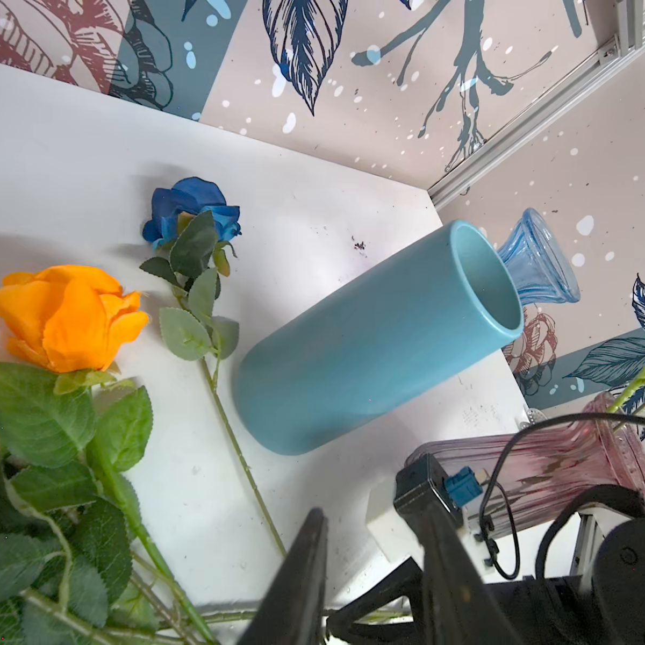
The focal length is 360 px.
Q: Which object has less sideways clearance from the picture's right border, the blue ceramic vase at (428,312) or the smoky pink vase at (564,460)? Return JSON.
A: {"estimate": "the smoky pink vase"}
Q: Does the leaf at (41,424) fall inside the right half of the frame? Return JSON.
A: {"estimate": "no"}
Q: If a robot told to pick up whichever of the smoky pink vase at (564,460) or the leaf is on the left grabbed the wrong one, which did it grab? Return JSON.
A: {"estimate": "the smoky pink vase"}
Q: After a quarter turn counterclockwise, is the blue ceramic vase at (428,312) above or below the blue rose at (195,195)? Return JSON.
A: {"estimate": "above"}
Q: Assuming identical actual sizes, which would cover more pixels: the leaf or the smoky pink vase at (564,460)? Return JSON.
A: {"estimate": "the leaf"}
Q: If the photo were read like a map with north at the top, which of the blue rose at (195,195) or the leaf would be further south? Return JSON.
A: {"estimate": "the leaf"}
